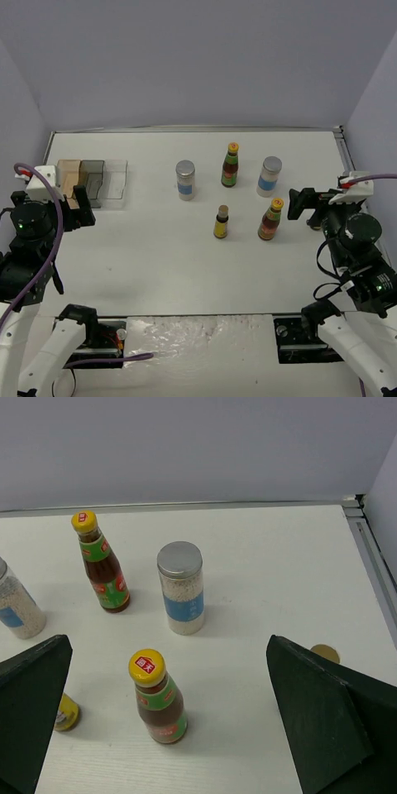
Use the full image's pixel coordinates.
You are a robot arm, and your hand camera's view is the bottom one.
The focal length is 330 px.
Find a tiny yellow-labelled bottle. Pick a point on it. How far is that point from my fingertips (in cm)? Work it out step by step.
Where the fingertips would meet: pixel (166, 642), depth ≈ 14.9 cm
Tiny yellow-labelled bottle: pixel (66, 712), depth ≈ 41.8 cm
Forward = object depth − fingertip depth = 41.8 − 14.9 = 26.9 cm
Right of the fingertips ≈ -12.7 cm
Down from the fingertips ≈ 12.8 cm
Total distance = √(forward² + right² + down²) = √(26.9² + (-12.7)² + 12.8²) = 32.4 cm
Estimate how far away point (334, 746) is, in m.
0.09
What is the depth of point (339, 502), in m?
0.69
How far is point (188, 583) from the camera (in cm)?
42.1
